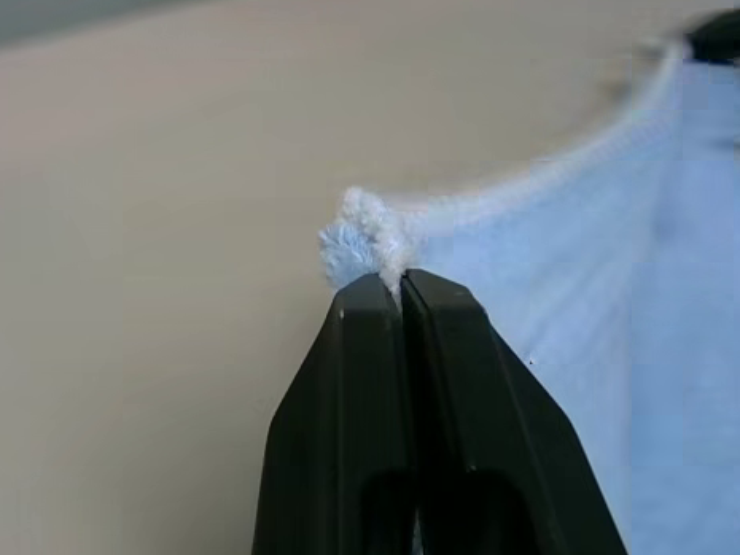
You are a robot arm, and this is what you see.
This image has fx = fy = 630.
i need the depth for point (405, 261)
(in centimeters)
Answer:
around 9.7 cm
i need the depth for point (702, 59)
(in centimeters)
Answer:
around 39.7 cm
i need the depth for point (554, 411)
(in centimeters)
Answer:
around 7.0 cm
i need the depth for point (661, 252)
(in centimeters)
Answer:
around 25.3 cm
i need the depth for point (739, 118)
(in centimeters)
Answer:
around 35.1 cm
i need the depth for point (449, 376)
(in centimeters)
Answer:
around 6.8 cm
